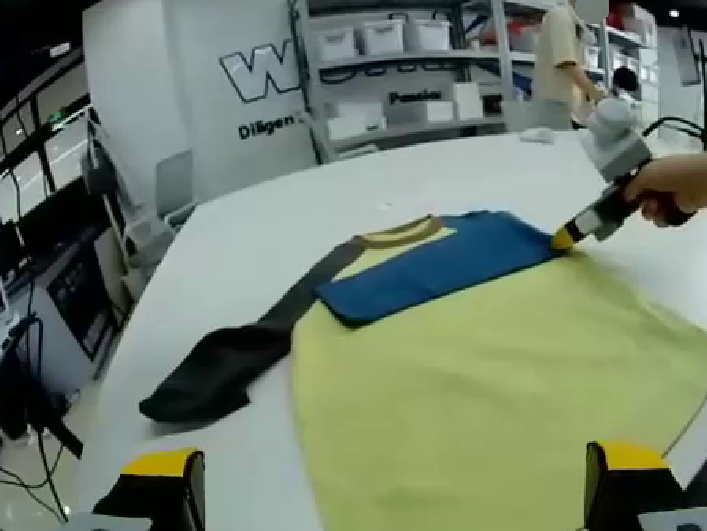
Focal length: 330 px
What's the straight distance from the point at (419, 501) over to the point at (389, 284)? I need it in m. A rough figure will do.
0.23 m
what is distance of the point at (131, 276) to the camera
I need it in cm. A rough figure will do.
207 cm
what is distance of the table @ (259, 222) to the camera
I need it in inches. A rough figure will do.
27 in
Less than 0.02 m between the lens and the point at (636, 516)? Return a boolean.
false
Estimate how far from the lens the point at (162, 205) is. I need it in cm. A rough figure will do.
196 cm
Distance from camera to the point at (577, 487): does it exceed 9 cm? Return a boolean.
true
